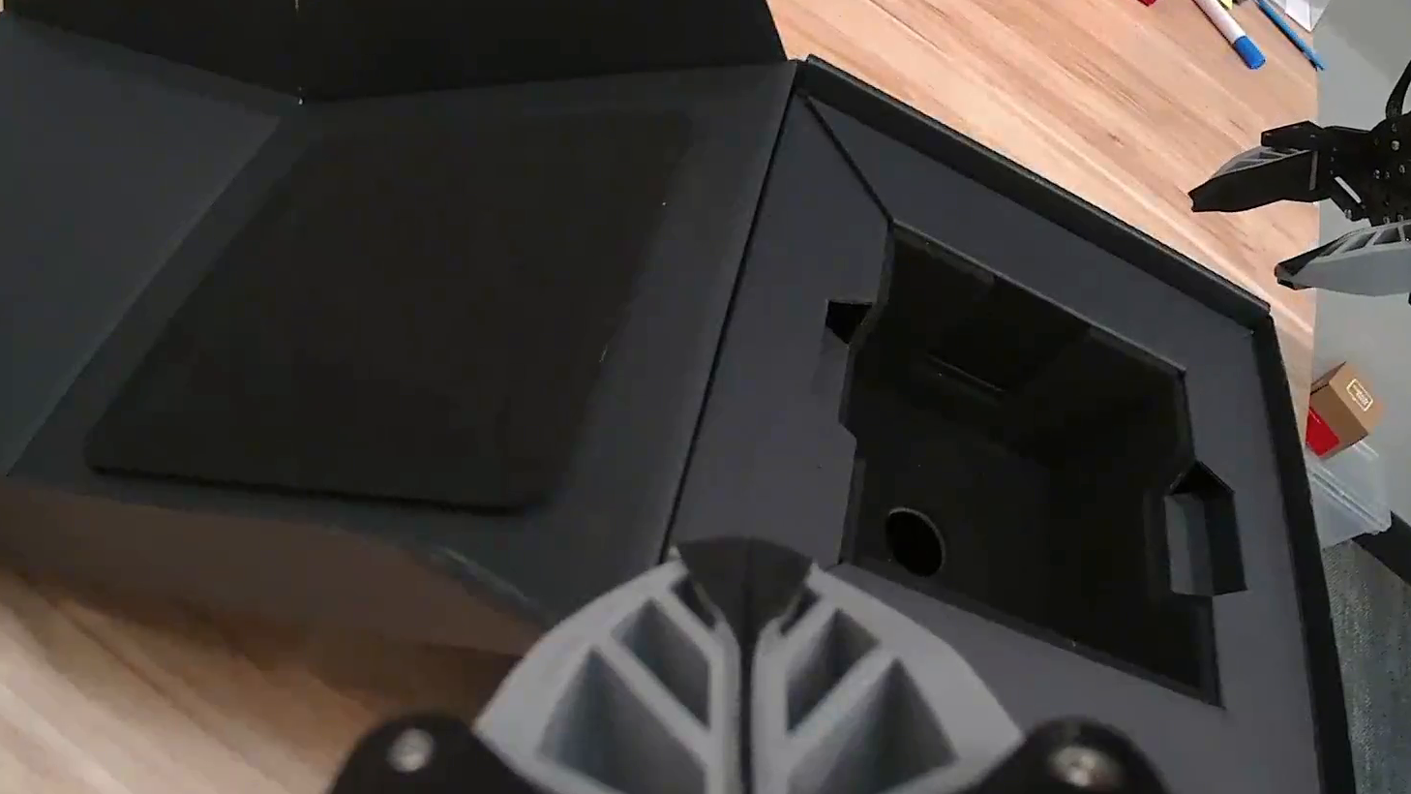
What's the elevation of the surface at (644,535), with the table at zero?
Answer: ~152 millimetres
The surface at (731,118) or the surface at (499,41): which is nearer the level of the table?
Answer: the surface at (499,41)
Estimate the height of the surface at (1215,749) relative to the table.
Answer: ~146 millimetres
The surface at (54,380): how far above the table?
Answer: ~21 millimetres
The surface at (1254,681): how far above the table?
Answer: ~145 millimetres
